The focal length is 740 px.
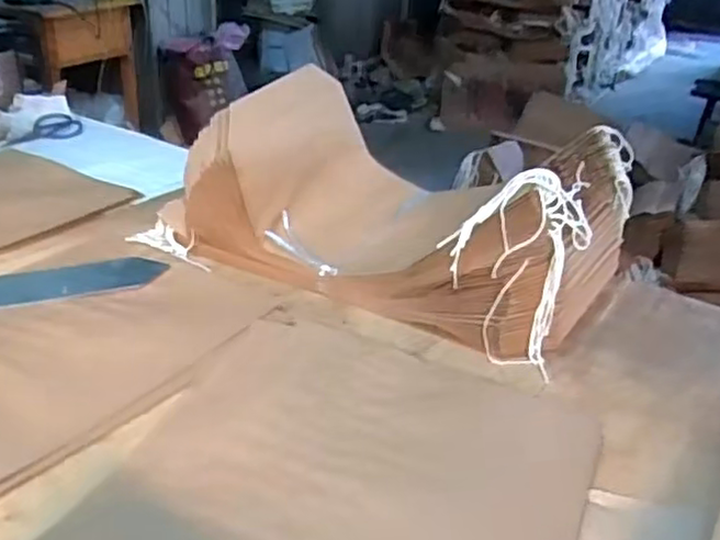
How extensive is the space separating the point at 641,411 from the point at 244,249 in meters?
0.581

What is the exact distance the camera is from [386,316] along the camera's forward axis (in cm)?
101.6

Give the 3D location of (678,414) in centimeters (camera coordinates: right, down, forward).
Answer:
(34.7, 15.8, 82.8)

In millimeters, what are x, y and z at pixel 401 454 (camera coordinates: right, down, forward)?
(39, 178, 713)

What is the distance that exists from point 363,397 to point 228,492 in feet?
0.590

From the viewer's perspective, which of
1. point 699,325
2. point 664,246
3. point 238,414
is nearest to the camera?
point 238,414

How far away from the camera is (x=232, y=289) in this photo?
3.351ft

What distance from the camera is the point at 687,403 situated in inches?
33.19

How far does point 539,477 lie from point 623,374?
241 millimetres

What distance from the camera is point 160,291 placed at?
3.331ft

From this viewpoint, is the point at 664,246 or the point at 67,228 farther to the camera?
the point at 664,246

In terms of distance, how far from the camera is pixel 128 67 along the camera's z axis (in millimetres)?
2739

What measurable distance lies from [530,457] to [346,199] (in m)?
0.639

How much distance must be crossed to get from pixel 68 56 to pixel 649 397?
2.132m

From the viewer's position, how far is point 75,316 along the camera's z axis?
0.947 metres

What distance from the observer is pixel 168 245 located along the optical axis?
114.8 cm

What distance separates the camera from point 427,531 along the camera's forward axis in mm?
648

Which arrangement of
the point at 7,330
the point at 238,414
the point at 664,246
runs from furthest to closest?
the point at 664,246, the point at 7,330, the point at 238,414

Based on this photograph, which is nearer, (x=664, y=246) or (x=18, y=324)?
(x=18, y=324)

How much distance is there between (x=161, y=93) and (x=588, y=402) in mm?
2361

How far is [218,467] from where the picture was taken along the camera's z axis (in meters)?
0.683

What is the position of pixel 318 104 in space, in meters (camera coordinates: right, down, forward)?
(-0.070, -0.279, 1.246)
